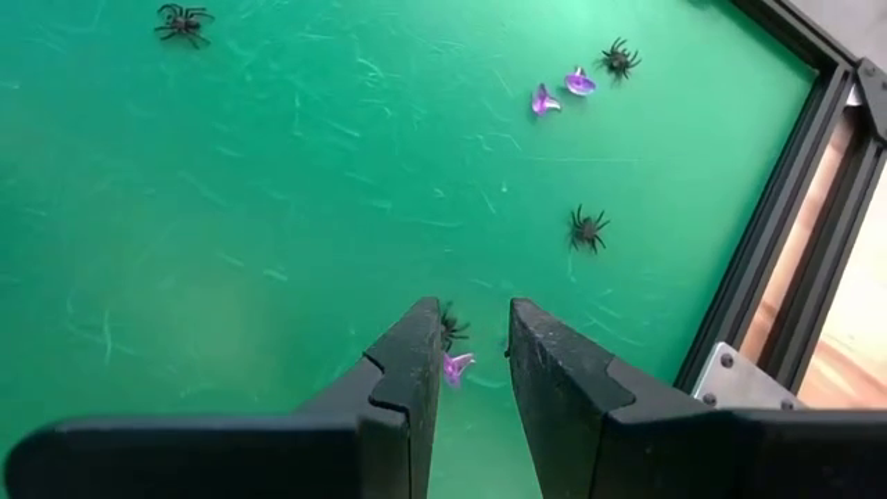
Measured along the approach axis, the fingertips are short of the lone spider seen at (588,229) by 8.2 inches.
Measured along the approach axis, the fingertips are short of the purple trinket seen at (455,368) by 5.5 inches.
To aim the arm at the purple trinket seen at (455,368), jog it 0.1 inches left and 4.4 inches down.
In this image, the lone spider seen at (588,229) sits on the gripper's right.
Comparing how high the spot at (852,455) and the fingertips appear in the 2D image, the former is lower.
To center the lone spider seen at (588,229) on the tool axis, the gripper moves 3.6 inches right and 1.8 inches down.
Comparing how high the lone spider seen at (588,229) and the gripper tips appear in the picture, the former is higher.
